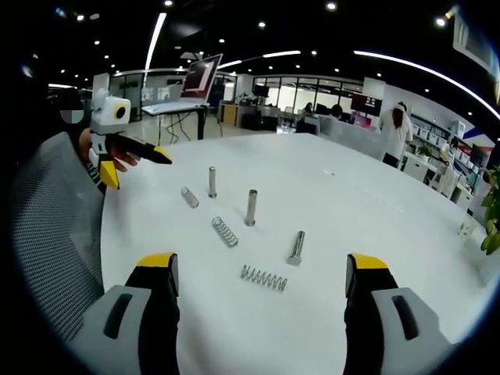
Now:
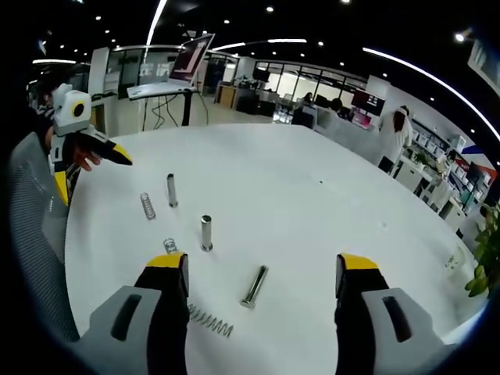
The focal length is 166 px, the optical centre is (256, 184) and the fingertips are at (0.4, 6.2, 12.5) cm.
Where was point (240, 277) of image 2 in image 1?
[283, 242]
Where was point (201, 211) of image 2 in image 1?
[239, 199]
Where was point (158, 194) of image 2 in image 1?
[196, 189]
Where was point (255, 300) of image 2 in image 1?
[299, 257]
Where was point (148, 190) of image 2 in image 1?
[187, 185]
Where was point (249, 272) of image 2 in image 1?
[290, 237]
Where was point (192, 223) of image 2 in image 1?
[233, 207]
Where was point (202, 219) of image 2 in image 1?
[250, 192]
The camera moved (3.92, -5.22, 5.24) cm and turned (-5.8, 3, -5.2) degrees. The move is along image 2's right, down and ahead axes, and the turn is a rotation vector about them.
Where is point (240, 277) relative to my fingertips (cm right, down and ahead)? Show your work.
Same point in image 1: (283, 242)
Lens distortion: too large to triangulate
Depth by eye ≈ 18.0 cm
Right of the camera ≈ -2.0 cm
Down from the camera ≈ 11.6 cm
Offset = (right, down, depth) - fingertips = (-2.0, 11.6, 18.0) - (0.4, 6.2, 12.5) = (-2.4, 5.4, 5.5) cm
Between the fingers? no
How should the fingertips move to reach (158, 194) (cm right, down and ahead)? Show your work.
Same point in image 1: (196, 189)
Lens distortion: too large to triangulate
Depth by eye ≈ 26.3 cm
Right of the camera ≈ -17.7 cm
Down from the camera ≈ 2.0 cm
Offset = (right, down, depth) - fingertips = (-17.7, 2.0, 26.3) - (0.4, 6.2, 12.5) = (-18.1, -4.2, 13.8) cm
Between the fingers? no
